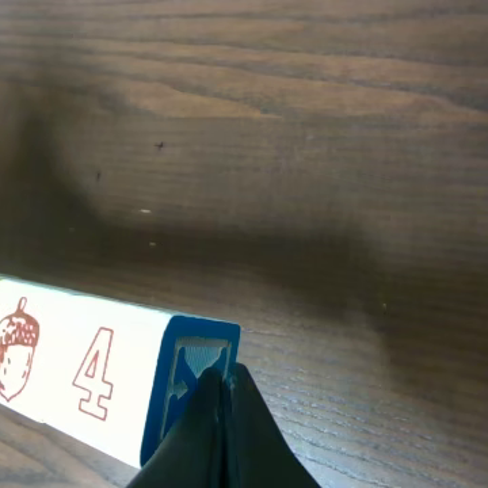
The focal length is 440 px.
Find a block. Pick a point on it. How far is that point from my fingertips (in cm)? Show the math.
Where the fingertips would meet: at (211, 403), depth ≈ 9.5 cm
Block: at (91, 361), depth ≈ 9.2 cm
Ahead = object depth − fingertip depth = 9.2 − 9.5 = -0.3 cm
Right of the fingertips ≈ -2.5 cm
Down from the fingertips ≈ -1.0 cm
Straight-line distance = √(ahead² + right² + down²) = √((-0.3)² + (-2.5)² + (-1.0)²) = 2.7 cm
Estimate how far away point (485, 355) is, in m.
0.15
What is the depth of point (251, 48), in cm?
22.2
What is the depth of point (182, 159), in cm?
21.9
